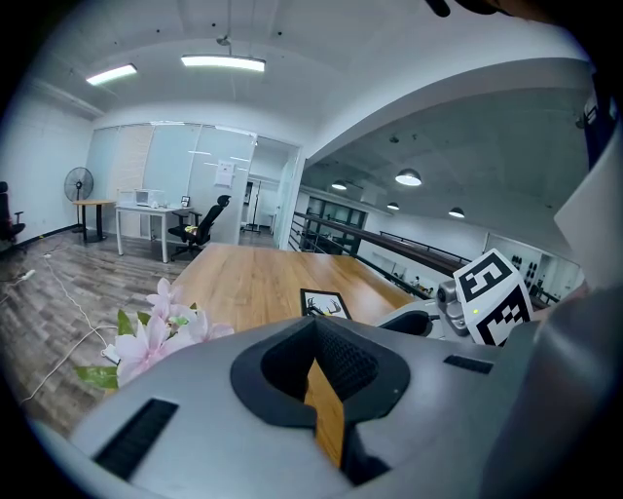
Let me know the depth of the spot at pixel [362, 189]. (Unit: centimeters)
About 536.8cm from the camera.
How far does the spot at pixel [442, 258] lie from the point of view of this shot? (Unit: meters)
Its depth is about 0.621m.
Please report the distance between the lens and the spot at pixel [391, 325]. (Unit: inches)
The camera is 7.0in from the spot at pixel [391, 325].
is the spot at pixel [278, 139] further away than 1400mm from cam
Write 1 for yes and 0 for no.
1
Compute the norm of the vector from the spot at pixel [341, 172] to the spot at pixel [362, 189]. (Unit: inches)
Close to 42.5in.
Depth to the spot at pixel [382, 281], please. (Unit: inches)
30.8in from the camera.
